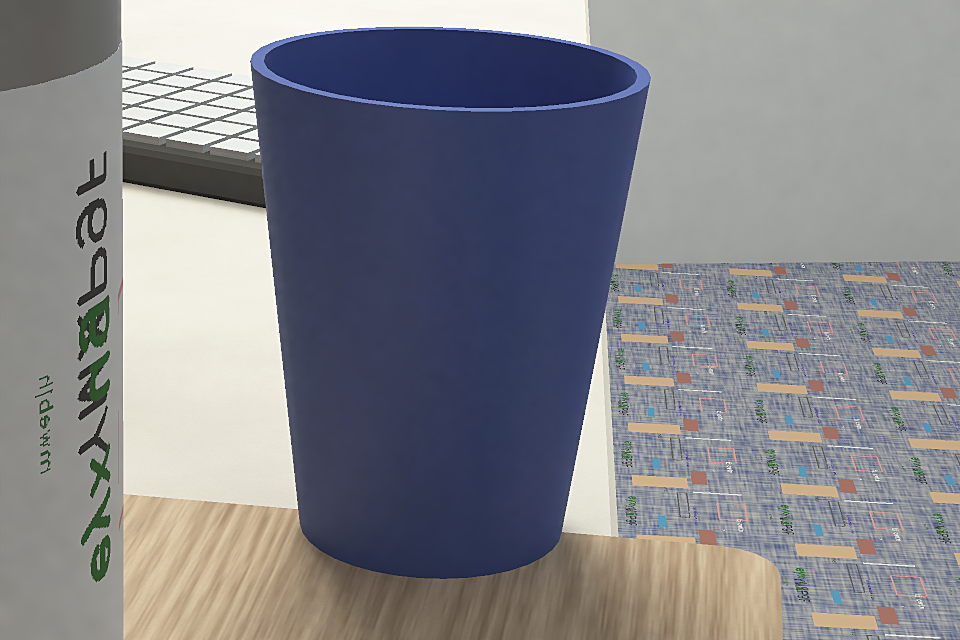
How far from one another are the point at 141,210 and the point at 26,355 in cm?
51.7

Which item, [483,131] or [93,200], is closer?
[93,200]

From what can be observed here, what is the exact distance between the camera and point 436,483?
1.655ft

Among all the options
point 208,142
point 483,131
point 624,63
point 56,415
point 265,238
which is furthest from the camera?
point 208,142

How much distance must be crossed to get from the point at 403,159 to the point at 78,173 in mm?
187

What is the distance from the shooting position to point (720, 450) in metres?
3.20

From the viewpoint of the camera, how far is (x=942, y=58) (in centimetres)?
403.7

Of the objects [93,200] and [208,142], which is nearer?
[93,200]

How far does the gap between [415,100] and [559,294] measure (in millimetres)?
81

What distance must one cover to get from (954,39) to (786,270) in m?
0.51

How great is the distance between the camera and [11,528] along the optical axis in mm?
292

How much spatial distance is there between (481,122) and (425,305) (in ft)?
0.14

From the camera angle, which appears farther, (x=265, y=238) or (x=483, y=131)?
(x=265, y=238)

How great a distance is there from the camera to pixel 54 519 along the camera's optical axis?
29.9 cm

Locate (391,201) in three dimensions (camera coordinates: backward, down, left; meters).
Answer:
(-0.477, -0.025, 0.019)

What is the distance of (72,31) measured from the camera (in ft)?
0.93

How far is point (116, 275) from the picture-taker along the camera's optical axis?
1.012ft

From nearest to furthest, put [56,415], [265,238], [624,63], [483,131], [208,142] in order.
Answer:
1. [56,415]
2. [483,131]
3. [624,63]
4. [265,238]
5. [208,142]

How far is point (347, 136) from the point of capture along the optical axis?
1.559 ft

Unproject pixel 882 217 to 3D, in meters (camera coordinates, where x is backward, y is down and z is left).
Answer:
(-4.114, -0.186, -0.731)

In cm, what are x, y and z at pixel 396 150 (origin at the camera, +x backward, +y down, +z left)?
(-47.2, -3.5, 1.7)

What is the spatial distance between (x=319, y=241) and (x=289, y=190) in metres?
0.01

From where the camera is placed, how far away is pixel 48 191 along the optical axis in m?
0.28
